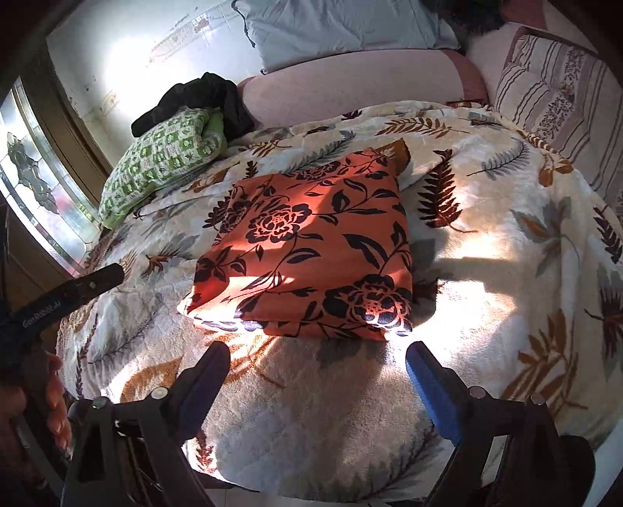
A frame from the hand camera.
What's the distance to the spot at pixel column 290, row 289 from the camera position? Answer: 0.211m
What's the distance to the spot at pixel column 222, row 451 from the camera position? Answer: 0.172m
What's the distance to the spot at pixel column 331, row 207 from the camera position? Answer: 0.264m
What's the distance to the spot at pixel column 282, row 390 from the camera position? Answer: 0.198m
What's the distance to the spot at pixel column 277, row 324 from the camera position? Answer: 0.208m
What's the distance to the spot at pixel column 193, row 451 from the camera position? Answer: 0.176m
